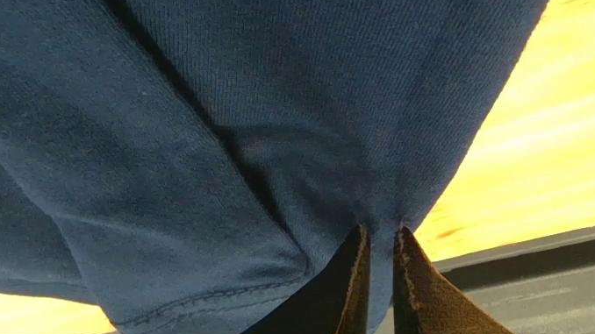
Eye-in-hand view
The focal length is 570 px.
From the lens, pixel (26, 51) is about 10.9 cm away.
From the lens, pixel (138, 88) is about 11.3 cm away.
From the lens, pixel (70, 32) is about 10.3 cm away.
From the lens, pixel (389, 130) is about 11.7 cm away.
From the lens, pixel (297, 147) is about 12.6 cm away.
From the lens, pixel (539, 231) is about 16.7 cm away.
